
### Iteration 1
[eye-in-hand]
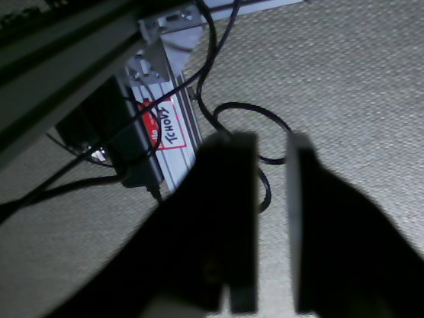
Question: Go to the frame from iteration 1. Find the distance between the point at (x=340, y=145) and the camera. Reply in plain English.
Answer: Somewhere near 717 mm.


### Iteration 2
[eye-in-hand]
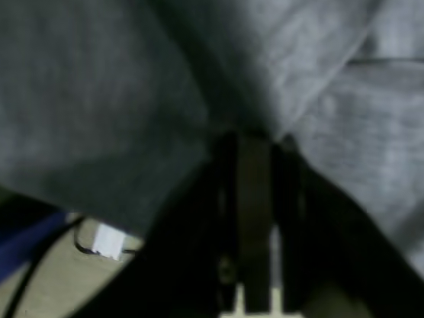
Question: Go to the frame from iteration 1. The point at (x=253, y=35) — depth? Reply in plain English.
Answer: About 673 mm from the camera.

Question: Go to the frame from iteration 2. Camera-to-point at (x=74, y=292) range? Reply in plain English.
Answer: 1114 mm, roughly.

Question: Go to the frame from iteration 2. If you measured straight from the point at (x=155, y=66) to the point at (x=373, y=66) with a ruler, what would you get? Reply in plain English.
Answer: Around 80 mm, point to point.

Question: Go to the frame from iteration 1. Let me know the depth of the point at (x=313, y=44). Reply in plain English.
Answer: 657 mm, roughly.

